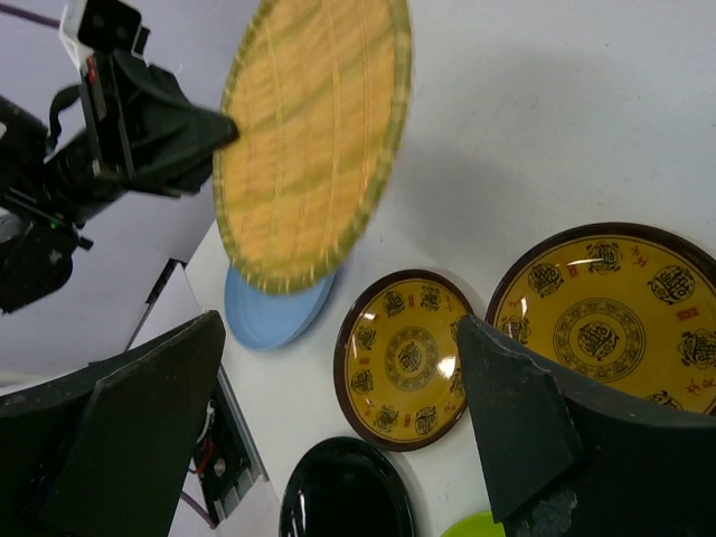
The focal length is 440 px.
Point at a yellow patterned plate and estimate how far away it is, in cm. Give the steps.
Position in the image: (396, 364)
Edges: (396, 450), (406, 270)
Span in the image = √((406 − 396)² + (450 − 270)²) = 180 px
Actual span ≈ 15.1 cm
Depth = focal length × actual span ÷ span in the image = 440 × 15.1 ÷ 180 = 36.9 cm
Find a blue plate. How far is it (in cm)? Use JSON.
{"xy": [264, 321], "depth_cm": 52.3}
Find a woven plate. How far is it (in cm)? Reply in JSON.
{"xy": [317, 94], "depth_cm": 22.3}
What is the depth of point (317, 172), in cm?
21.8
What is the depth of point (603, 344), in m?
0.278
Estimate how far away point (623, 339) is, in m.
0.271
